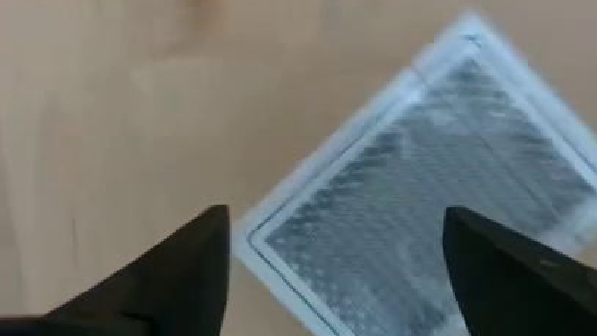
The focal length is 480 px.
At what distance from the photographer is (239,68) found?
0.489ft

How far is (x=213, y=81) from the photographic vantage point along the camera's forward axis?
0.150 m

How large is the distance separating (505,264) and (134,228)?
11.9cm

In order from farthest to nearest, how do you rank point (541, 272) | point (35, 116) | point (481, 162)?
1. point (35, 116)
2. point (481, 162)
3. point (541, 272)

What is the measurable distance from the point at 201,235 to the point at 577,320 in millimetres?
61

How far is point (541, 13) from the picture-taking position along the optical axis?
140 mm

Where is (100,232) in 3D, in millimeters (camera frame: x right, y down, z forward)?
(-67, 22, 161)

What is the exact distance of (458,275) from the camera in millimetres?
99

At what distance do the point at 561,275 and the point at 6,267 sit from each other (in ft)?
0.558

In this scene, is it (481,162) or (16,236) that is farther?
(16,236)

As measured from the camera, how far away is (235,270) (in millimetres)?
160

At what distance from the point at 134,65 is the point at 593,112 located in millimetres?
144

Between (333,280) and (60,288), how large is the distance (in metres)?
0.096

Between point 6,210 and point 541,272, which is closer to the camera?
point 541,272

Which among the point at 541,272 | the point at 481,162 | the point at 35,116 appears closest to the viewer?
the point at 541,272

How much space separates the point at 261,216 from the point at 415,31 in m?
0.074

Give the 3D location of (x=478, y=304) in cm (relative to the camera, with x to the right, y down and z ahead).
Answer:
(3.4, 2.6, 9.1)

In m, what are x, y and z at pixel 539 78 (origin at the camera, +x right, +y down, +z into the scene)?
(0.073, -0.027, 0.142)

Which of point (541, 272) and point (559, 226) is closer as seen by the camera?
point (541, 272)

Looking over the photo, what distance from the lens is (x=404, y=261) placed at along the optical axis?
0.142m

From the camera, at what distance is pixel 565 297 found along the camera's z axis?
0.067m

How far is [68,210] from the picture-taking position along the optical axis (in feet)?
0.526

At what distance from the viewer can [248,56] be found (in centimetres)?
14.8
